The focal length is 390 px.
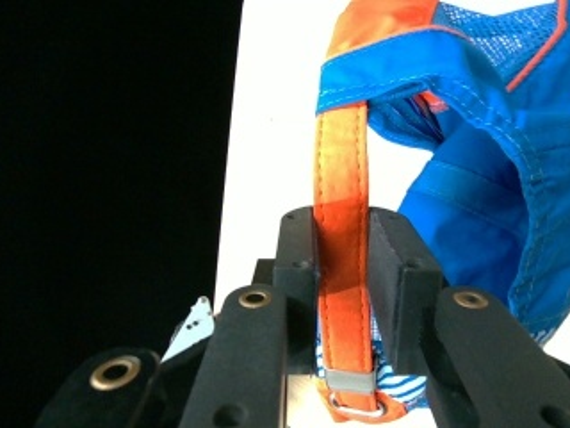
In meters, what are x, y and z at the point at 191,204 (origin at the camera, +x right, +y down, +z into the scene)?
(-0.287, -0.030, 1.218)

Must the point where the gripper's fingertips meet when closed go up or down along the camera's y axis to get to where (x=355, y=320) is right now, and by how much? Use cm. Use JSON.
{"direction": "down", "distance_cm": 2.7}

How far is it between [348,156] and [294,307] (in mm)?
49

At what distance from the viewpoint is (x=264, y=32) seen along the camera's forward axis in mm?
561

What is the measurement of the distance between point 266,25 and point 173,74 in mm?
667

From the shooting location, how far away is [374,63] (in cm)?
10.6

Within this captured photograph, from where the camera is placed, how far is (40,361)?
101.8cm

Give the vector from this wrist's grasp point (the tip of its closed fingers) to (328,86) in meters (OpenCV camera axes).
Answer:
(-0.002, -0.044, 0.003)

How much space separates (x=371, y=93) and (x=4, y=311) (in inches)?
44.34

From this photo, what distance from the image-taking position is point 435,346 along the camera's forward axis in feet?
0.23

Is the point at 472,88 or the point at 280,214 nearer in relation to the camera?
the point at 472,88

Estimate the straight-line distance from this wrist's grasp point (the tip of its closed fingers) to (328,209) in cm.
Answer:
0.8

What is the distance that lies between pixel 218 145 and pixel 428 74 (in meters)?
1.20

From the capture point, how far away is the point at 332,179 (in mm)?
112

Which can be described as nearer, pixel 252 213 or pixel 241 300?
pixel 241 300

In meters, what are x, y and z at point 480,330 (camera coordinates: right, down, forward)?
(0.032, 0.019, 0.061)

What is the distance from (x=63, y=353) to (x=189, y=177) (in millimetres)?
583

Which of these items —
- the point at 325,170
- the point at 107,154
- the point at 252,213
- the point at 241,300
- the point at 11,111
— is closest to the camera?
the point at 241,300

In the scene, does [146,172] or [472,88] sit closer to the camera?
[472,88]

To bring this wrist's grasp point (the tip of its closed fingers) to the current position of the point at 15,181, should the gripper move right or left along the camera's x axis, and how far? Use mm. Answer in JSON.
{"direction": "left", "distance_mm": 650}

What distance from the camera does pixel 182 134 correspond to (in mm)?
1180

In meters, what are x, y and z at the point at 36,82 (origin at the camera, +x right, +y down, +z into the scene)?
(-0.589, -0.312, 0.950)

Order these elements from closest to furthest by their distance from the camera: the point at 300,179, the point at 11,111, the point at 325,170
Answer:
the point at 325,170, the point at 300,179, the point at 11,111

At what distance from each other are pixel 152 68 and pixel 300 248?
116.5cm

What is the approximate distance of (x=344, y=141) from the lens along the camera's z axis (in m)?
0.11

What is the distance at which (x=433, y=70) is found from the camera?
0.09 metres

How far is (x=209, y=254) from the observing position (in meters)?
1.26
